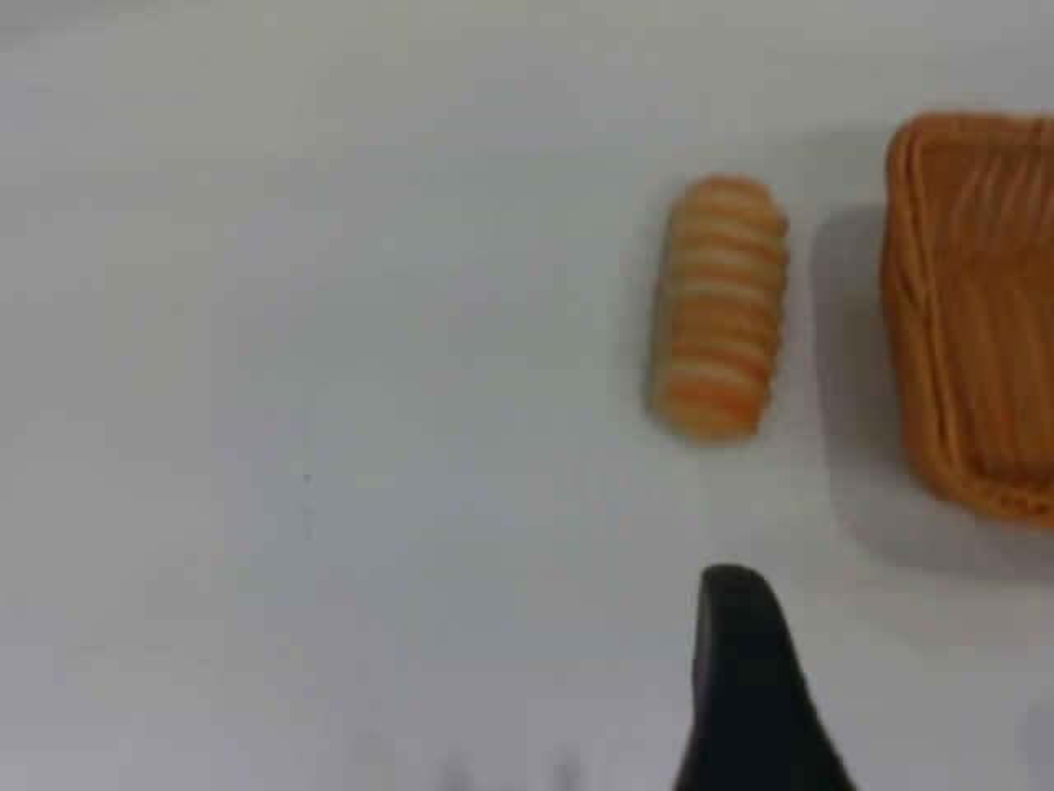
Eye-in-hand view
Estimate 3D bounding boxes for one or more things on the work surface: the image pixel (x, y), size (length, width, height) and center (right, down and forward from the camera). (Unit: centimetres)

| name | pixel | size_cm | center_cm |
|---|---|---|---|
| bread loaf | [718, 313] | [13.8, 6.0, 4.1] | [9.6, -4.2, 51.2] |

